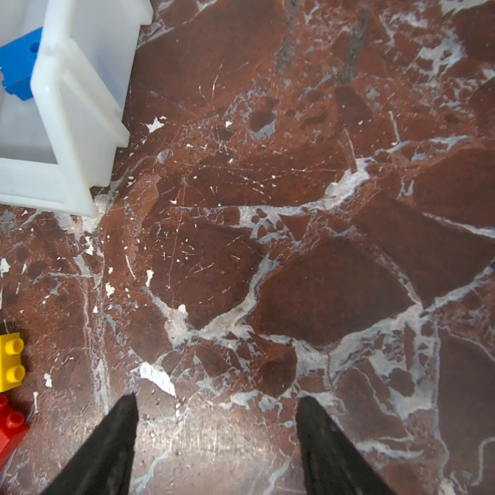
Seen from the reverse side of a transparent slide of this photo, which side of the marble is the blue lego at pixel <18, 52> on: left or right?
right
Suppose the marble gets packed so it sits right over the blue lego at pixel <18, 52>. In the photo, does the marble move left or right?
left
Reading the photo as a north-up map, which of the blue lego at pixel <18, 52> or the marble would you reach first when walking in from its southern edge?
the marble
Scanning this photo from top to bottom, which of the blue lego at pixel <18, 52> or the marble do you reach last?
the marble
